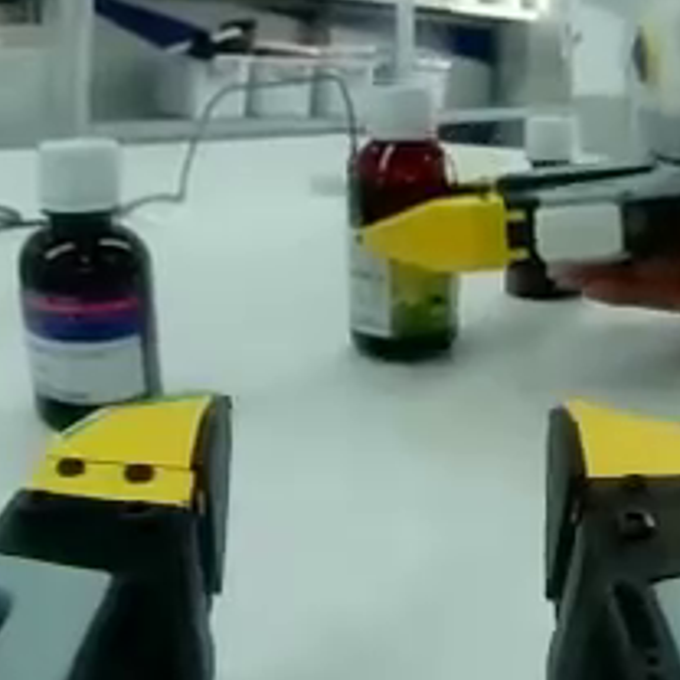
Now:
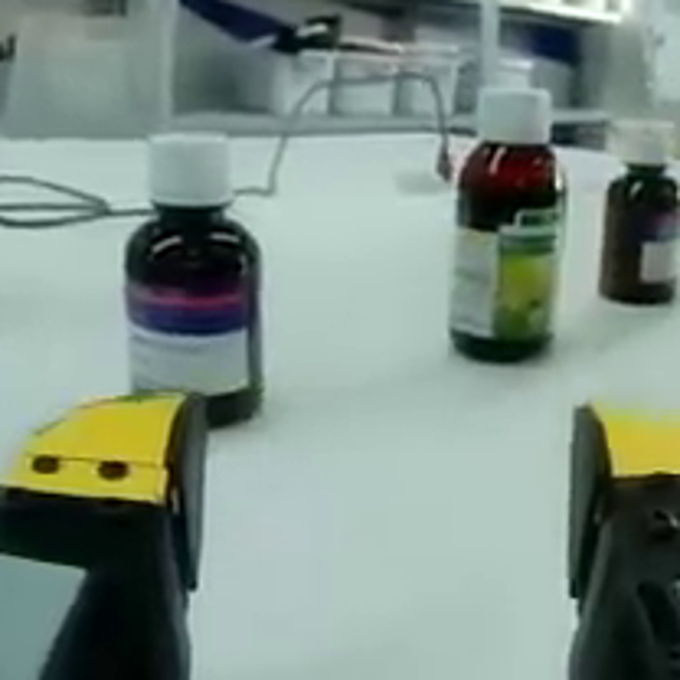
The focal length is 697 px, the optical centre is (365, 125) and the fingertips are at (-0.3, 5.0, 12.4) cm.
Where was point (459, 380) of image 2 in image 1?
[363, 381]
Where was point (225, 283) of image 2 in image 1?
[118, 289]
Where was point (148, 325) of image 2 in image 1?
[44, 333]
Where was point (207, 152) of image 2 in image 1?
[100, 158]
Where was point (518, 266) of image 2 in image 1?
[411, 264]
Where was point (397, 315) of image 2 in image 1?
[302, 317]
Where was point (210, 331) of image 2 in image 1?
[103, 338]
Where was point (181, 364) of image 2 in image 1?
[81, 371]
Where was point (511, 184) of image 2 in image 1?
[403, 181]
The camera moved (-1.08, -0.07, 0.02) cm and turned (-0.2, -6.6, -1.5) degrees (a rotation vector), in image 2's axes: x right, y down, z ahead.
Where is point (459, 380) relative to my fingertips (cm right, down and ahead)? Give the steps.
Match in image 1: (363, 381)
Lens distortion: too large to triangulate
Estimated depth ≈ 27.4 cm
Right of the camera ≈ 3.9 cm
Down from the camera ≈ 10.6 cm
Offset = (right, down, depth) - fingertips = (3.9, 10.6, 27.4) - (-0.3, 5.0, 12.4) = (4.2, 5.6, 15.0) cm
If I closed now, would that point be between the fingertips? no
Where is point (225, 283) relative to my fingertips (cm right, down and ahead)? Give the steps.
Match in image 1: (118, 289)
Lens distortion: too large to triangulate
Estimated depth ≈ 22.2 cm
Right of the camera ≈ -4.6 cm
Down from the camera ≈ 5.2 cm
Offset = (right, down, depth) - fingertips = (-4.6, 5.2, 22.2) - (-0.3, 5.0, 12.4) = (-4.3, 0.2, 9.8) cm
If I closed now, would that point be between the fingertips? no
